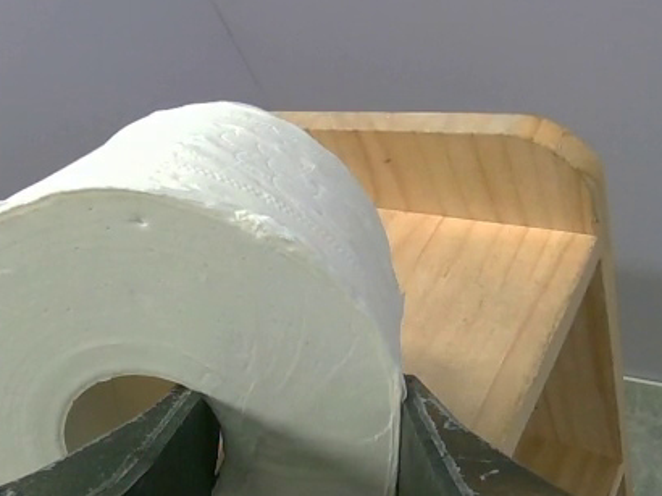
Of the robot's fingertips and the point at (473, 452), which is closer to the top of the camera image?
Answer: the robot's fingertips
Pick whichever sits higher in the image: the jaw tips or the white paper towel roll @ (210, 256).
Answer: the white paper towel roll @ (210, 256)
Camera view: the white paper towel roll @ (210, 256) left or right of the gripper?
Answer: left
